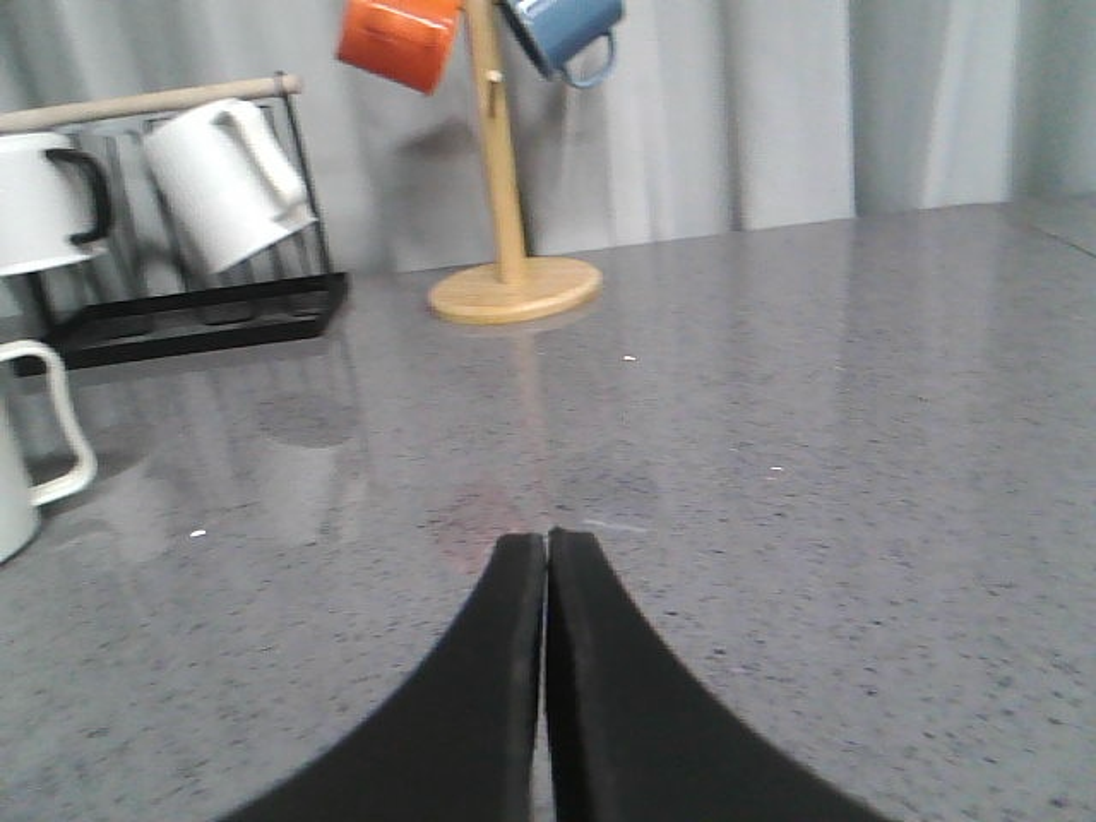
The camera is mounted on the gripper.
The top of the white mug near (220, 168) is 0.160m above the work surface.
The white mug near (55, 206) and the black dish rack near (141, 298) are 0.129m apart.
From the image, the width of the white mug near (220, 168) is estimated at 0.084m.
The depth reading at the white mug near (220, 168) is 0.571m.
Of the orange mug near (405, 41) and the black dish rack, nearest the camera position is the orange mug.
